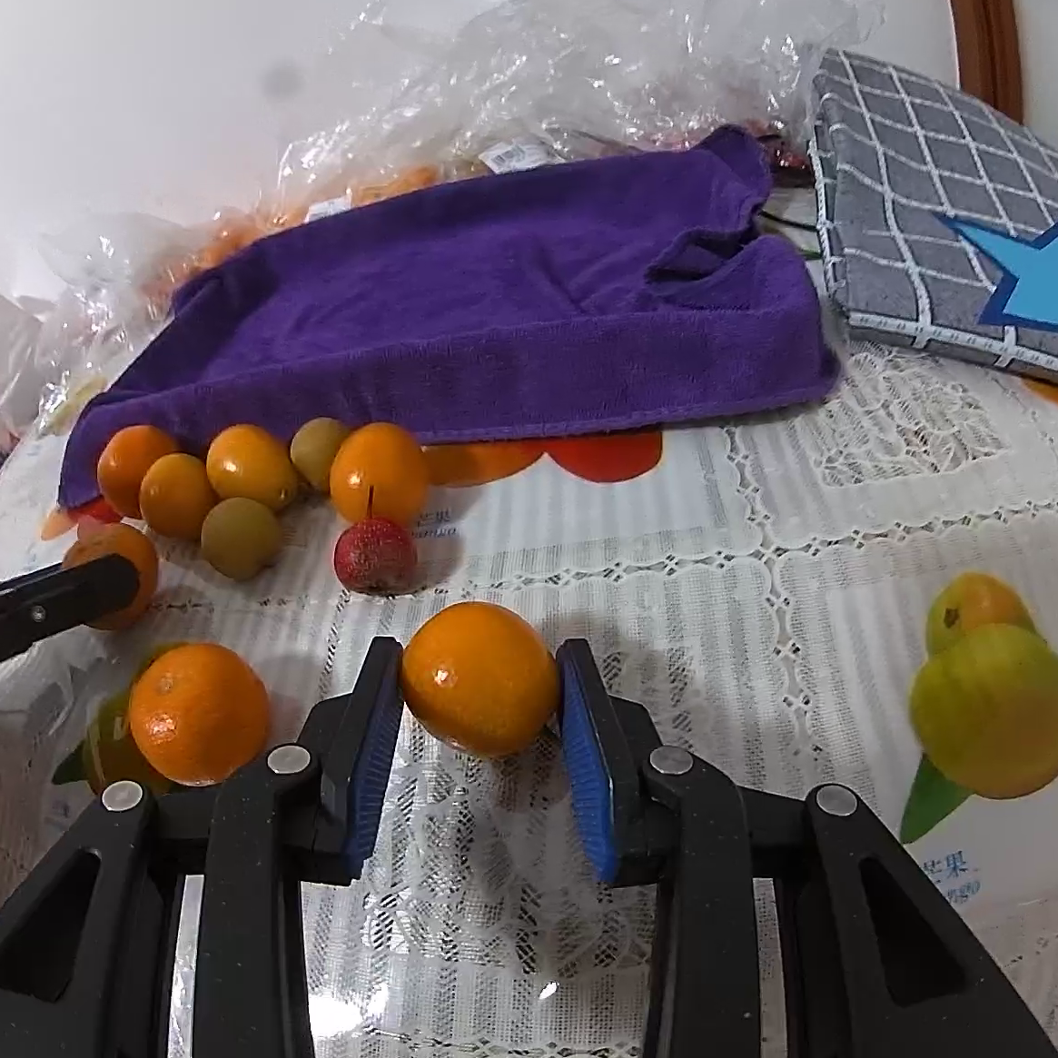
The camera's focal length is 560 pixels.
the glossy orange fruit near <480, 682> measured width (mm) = 32
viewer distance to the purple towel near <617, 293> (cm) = 22.4
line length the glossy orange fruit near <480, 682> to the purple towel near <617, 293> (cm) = 18.5
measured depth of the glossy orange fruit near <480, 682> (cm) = 10.3
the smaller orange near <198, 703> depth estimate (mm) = 120
